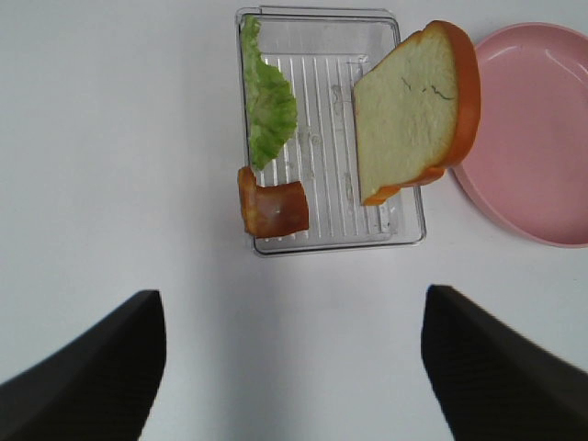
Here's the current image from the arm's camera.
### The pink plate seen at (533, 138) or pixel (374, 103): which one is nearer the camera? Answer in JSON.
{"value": "pixel (374, 103)"}

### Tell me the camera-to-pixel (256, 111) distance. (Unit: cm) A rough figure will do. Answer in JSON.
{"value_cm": 38}

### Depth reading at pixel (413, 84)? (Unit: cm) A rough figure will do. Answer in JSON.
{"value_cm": 32}

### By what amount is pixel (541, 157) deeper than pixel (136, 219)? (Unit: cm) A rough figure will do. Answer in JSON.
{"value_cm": 8}

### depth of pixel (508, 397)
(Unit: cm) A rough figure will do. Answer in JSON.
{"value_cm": 8}

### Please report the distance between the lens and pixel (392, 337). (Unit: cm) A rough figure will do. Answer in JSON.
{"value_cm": 37}

